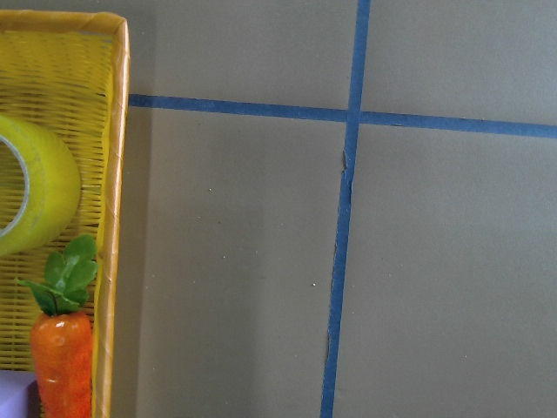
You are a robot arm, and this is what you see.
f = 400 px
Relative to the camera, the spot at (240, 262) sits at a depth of 0.336 m.
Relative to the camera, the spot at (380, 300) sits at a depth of 0.333 m.
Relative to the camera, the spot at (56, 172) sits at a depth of 0.298 m.
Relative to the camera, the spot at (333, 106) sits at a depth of 0.331 m.
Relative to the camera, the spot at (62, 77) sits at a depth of 0.321 m.
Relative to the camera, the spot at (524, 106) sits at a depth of 0.326 m.
